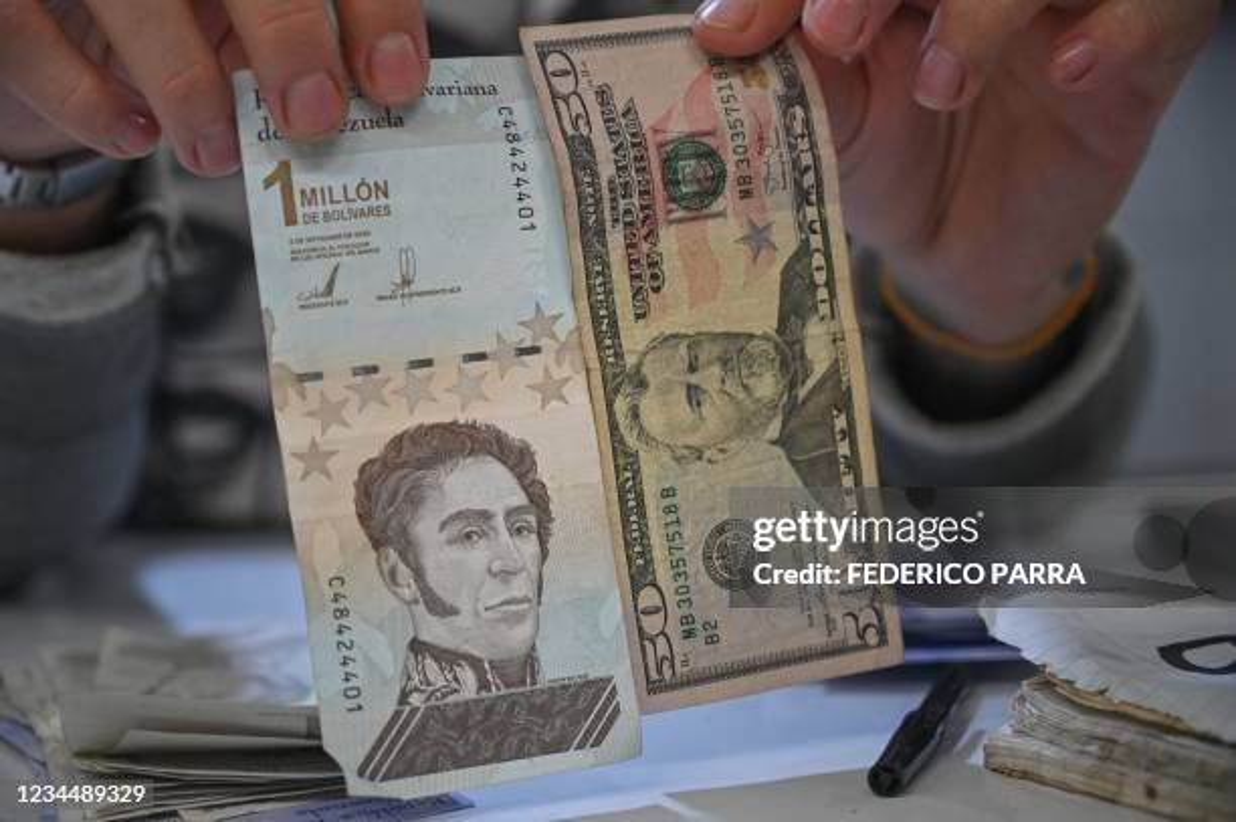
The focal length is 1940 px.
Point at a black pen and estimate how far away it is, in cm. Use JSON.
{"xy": [917, 736], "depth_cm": 46.2}
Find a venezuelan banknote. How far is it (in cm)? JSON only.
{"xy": [437, 441], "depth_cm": 45.7}
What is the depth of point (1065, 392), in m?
0.69
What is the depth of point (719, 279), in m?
0.48
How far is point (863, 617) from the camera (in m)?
0.48
